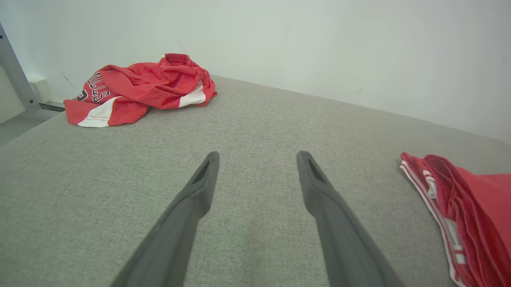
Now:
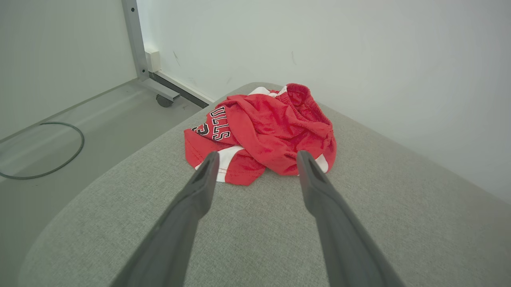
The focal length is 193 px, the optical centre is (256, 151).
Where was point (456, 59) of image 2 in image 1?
[297, 18]
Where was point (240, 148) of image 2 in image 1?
[118, 96]
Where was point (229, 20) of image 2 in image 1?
[111, 29]
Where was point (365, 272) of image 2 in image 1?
on the gripper
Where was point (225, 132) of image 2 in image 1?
[104, 92]
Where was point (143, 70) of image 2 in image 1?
[30, 101]
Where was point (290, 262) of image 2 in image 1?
[174, 157]
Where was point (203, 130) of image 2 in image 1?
[81, 95]
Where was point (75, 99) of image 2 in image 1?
out of view
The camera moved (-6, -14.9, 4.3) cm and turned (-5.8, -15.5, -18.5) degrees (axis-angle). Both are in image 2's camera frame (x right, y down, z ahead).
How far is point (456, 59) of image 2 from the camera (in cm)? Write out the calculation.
Same point in image 1: (297, 18)
Lens distortion: too large to triangulate
Estimated depth ≈ 38.4 cm
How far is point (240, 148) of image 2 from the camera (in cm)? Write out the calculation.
Same point in image 1: (118, 96)
Lens distortion: small
Without the rotation = (118, 96) rotated by (5.8, 15.5, 18.5) degrees = (205, 53)
Disparity in y = 53 − 148 = -95 px
Pixels from centre = 53 − 151 = -98 px
Depth = (focal length × move down − pixels from centre × move ahead) ÷ disparity = (193 × (-14.9) − (-98) × 4.3) ÷ (-95) = (-2875.7 − (-421.4)) ÷ (-95) = -2454.3 ÷ (-95) = 25.8 cm
